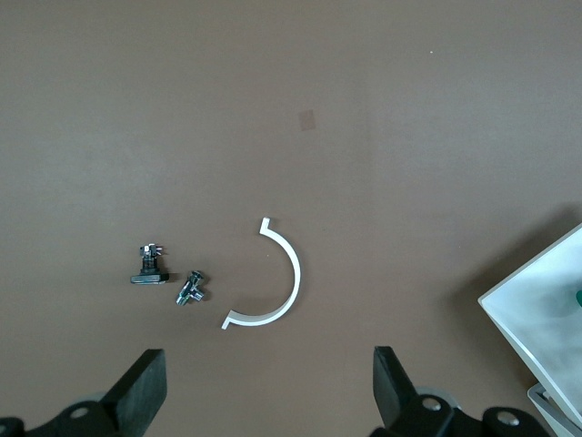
How far is pixel (352, 330) from me, looking through this camera?
Options: 0.33 m | 1.02 m | 1.81 m | 0.58 m
0.58 m
How far is pixel (131, 363) from me, looking through this camera?
Options: 6.33 m | 0.61 m | 2.89 m | 1.32 m
0.61 m
How far is pixel (295, 402) from me, looking through this camera?
Options: 0.60 m | 0.22 m | 0.36 m | 0.99 m
0.60 m
How far is pixel (21, 34) from me, looking through this camera?
Options: 0.39 m | 0.56 m | 0.27 m | 0.82 m
0.56 m
How far is pixel (269, 45) from me, looking through this camera?
Options: 0.89 m | 0.54 m
0.54 m
How far is pixel (331, 44) from me, looking through this camera?
Options: 0.30 m | 0.54 m | 1.74 m | 0.97 m
0.54 m
